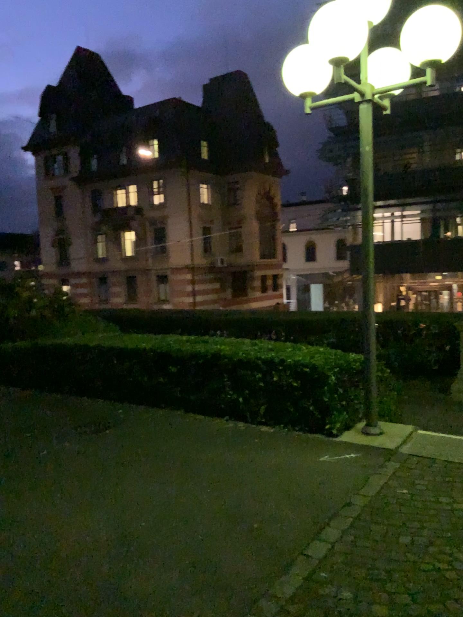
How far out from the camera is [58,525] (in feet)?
11.1

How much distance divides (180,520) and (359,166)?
3.49 metres

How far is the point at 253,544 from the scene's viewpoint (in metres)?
3.03

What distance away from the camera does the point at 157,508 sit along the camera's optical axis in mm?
3557

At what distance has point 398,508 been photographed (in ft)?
11.3

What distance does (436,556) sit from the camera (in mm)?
2871

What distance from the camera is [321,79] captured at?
175 inches

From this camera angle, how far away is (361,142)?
193 inches

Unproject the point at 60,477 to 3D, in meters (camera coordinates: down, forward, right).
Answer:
(1.43, 4.20, -1.39)

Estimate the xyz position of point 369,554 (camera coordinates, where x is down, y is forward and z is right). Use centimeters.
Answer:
(143, 290, 78)

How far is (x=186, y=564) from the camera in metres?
2.85

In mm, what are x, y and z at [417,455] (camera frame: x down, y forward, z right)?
(1312, 4387, 1591)

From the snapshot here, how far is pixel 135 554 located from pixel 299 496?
1.25 m

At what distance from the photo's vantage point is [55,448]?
16.1 feet
